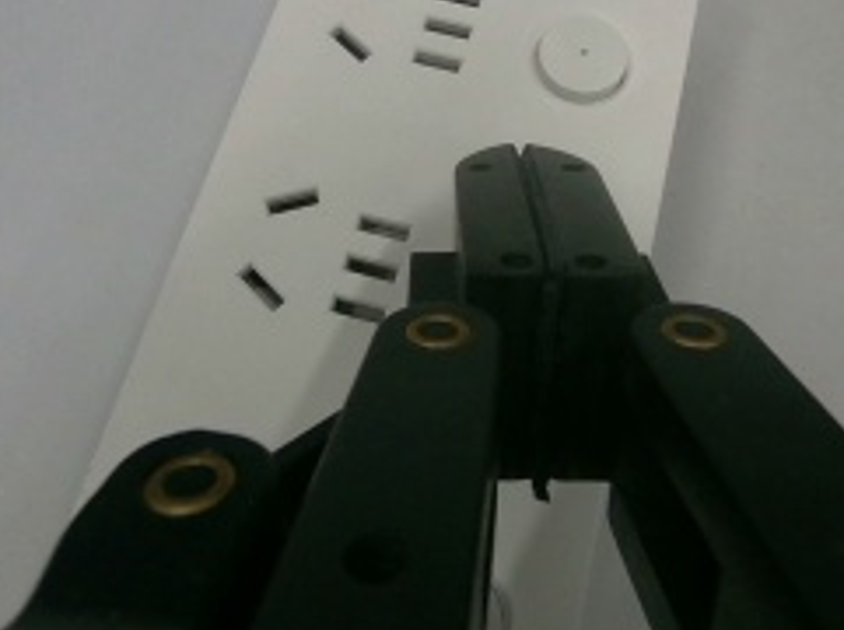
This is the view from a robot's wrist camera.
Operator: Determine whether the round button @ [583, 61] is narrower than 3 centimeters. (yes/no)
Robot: yes
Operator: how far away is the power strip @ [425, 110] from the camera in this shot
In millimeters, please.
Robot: about 120 millimeters
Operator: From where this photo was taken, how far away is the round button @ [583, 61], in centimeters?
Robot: about 12.1 centimeters
